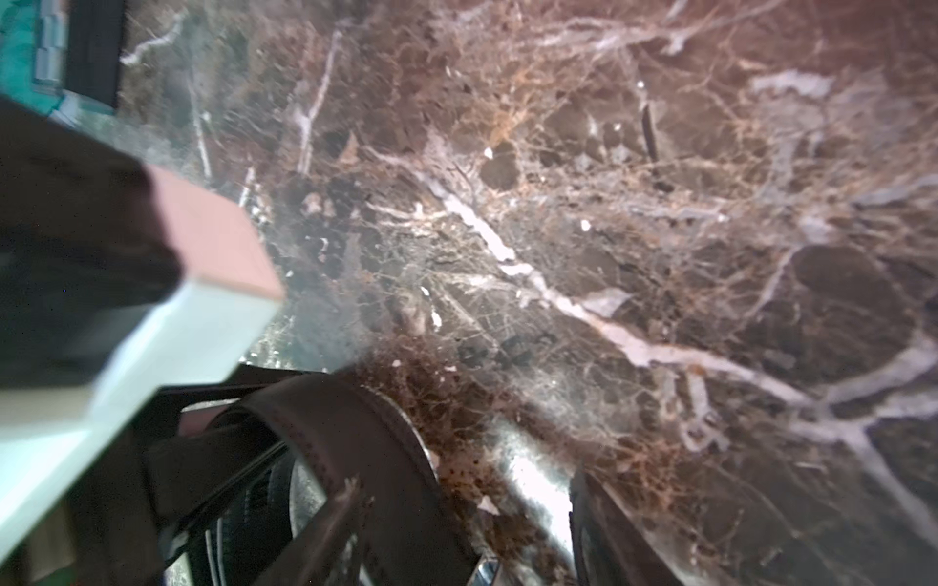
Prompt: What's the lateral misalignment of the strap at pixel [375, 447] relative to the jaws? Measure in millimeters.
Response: Left: 32 millimeters

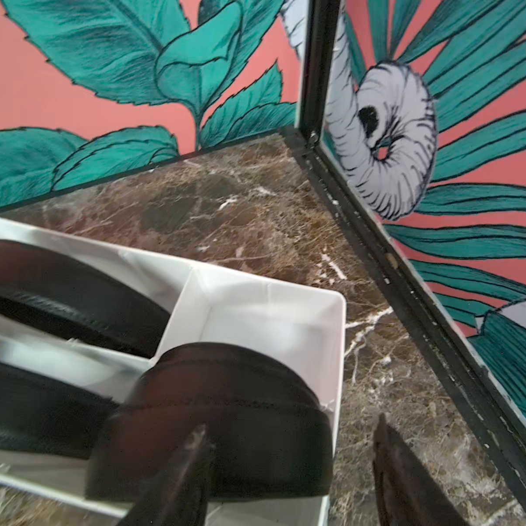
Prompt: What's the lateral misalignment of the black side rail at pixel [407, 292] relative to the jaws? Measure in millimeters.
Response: Right: 138 millimeters

